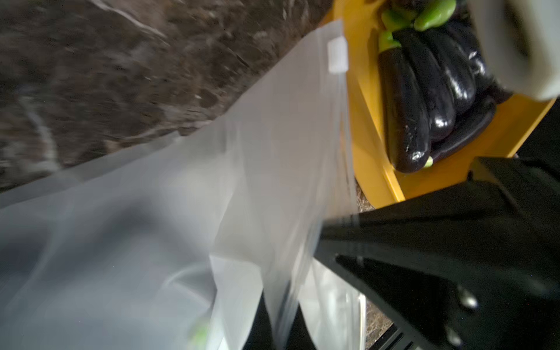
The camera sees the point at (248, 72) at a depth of 19.5 cm.
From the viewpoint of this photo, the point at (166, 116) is 17.2 cm away.
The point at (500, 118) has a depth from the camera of 28.7 cm.
